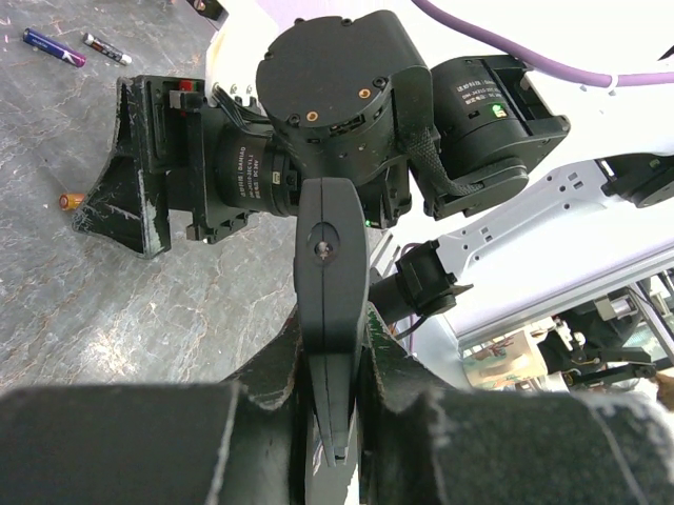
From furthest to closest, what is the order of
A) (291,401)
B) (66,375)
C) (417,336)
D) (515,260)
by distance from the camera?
(515,260) > (417,336) > (66,375) > (291,401)

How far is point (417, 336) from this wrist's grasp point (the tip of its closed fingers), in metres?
0.597

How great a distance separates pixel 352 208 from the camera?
0.078 metres

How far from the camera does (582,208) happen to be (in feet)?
1.330

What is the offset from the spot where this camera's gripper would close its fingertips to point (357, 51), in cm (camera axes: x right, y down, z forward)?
(0.8, -9.9, 1.2)

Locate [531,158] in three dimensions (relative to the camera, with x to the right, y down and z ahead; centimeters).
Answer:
(10.5, -5.3, 22.9)

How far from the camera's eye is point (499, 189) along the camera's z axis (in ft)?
0.739

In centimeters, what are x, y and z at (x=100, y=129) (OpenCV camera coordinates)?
(-20.4, -10.4, 34.4)

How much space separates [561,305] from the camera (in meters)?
0.813

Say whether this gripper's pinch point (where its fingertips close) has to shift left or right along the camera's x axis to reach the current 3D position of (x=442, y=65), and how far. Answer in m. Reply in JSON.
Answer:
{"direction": "right", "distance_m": 0.059}

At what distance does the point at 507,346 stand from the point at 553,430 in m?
0.853

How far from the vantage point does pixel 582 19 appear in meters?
0.669

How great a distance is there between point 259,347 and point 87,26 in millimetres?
350

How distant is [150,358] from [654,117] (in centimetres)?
38.0

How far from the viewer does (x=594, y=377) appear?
4.206 feet

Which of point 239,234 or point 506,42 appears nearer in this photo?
point 506,42

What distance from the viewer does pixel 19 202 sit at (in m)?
0.260

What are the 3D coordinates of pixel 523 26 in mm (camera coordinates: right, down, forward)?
(306, -385, 694)

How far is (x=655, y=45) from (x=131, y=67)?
0.772 meters

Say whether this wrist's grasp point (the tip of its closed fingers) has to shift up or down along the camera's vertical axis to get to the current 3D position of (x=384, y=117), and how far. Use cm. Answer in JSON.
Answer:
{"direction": "up", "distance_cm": 7.6}

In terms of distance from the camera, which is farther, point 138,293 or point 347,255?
point 138,293

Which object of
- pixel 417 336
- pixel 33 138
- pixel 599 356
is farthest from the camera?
pixel 599 356

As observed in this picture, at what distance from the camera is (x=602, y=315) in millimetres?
1023

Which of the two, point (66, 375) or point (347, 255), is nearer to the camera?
point (347, 255)

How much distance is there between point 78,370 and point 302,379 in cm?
21.6

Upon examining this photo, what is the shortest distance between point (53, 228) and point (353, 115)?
231mm

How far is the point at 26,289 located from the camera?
23.9cm
